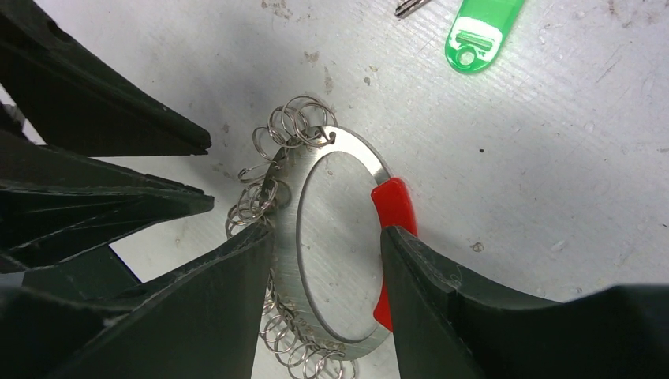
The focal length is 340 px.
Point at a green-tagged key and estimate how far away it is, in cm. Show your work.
Location: (483, 28)
Edge pixels: (454, 18), (504, 42)
Apparent size = √((504 - 454)² + (42 - 18)²) = 55 px
Real size ≈ 2.3 cm
Depth = focal length · real size / apparent size = 340 · 2.3 / 55 = 14.2 cm
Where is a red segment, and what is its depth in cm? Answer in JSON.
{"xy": [392, 202], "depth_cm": 16.8}
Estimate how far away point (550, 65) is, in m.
0.135
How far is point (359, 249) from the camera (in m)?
0.184
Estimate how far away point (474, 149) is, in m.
0.152
